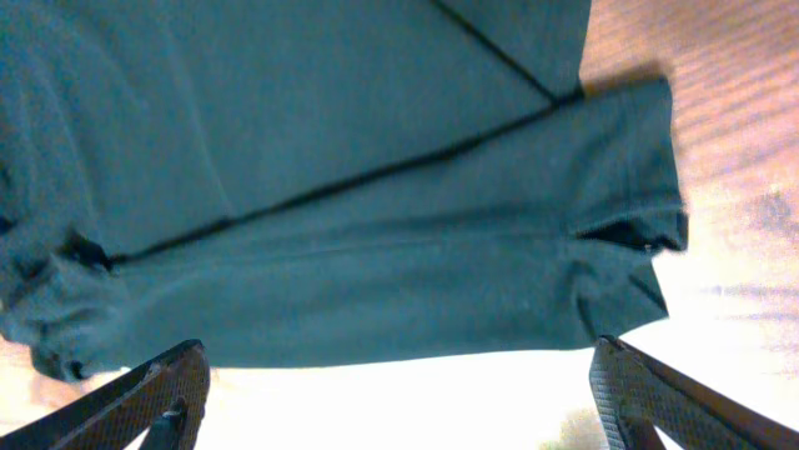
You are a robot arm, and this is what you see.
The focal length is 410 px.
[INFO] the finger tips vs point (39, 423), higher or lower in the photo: Higher.
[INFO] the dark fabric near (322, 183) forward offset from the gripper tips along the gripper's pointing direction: 18.0cm.
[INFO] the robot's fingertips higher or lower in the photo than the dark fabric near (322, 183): Lower.
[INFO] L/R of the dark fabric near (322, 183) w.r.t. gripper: Left.
